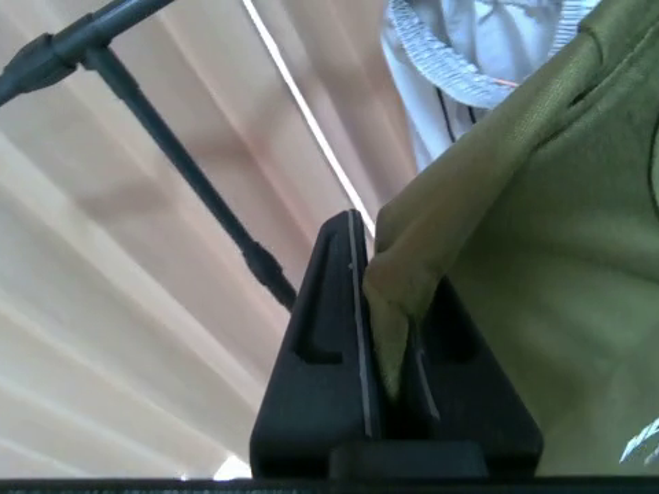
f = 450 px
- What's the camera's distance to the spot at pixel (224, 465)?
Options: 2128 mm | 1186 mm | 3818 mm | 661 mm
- 1186 mm
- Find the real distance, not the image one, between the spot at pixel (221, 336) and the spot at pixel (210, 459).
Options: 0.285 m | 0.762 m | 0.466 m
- 0.466 m
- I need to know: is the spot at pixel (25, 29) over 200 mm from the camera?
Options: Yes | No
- Yes
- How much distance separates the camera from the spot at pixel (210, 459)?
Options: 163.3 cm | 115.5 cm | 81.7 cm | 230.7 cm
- 115.5 cm
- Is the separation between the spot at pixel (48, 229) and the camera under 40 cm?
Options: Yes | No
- No
